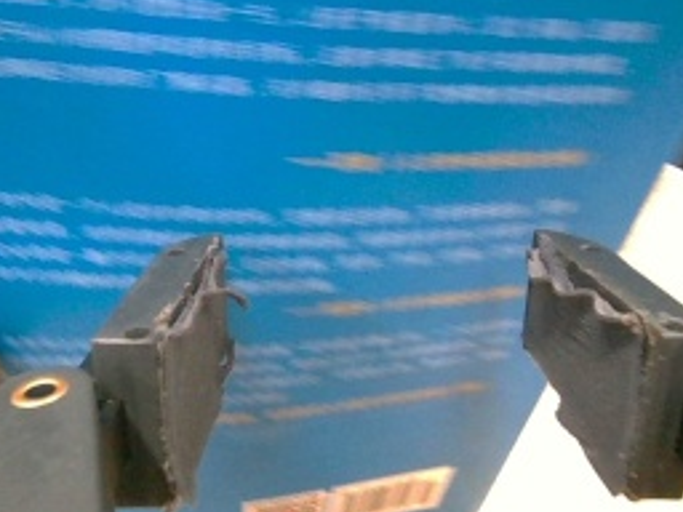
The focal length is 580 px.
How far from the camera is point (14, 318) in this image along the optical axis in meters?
0.121

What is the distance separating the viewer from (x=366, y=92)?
10.7cm

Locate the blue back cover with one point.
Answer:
(300, 140)

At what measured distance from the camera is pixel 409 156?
11.6 centimetres

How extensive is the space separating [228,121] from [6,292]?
5.9cm

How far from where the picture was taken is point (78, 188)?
4.24 inches

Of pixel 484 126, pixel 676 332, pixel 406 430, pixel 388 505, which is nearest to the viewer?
pixel 676 332

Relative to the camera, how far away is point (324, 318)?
139 mm

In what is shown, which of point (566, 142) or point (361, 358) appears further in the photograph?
point (361, 358)

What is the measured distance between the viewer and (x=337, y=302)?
0.449 ft

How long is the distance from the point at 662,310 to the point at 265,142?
72 millimetres

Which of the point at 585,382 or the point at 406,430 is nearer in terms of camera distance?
the point at 585,382

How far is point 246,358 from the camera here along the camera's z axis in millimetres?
143

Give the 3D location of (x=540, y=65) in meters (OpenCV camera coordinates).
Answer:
(0.038, -0.036, 0.109)

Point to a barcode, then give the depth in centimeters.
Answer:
(353, 505), 19.4 centimeters

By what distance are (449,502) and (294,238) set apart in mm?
131

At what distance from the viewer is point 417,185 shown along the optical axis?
0.397 feet

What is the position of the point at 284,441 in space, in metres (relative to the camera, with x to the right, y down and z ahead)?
(-0.016, 0.052, 0.166)

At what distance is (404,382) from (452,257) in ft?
0.142
